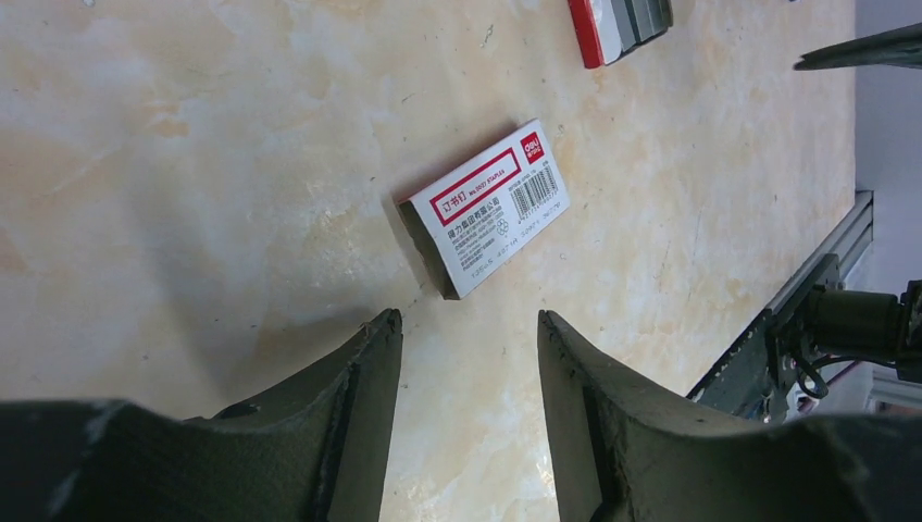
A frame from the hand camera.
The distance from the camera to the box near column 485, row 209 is 16.5 centimeters.
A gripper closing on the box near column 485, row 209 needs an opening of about 3.9 centimeters.
